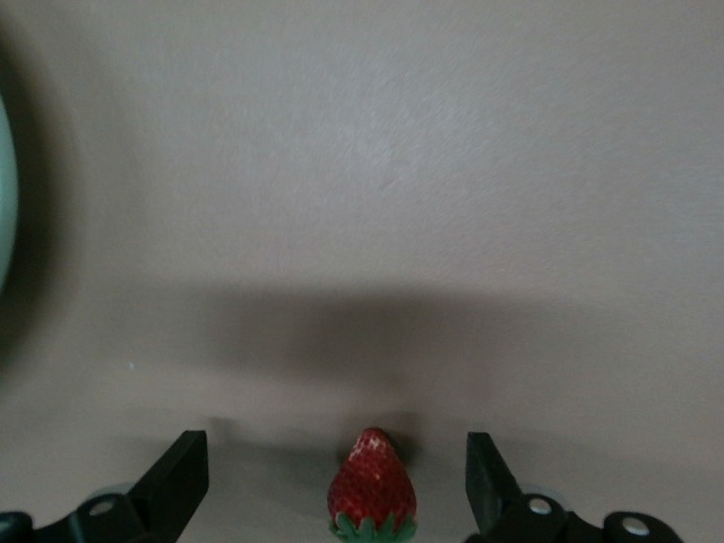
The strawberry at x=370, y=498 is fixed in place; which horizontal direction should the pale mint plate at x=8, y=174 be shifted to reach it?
Right
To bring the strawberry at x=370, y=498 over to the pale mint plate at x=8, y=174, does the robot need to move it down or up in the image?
Up
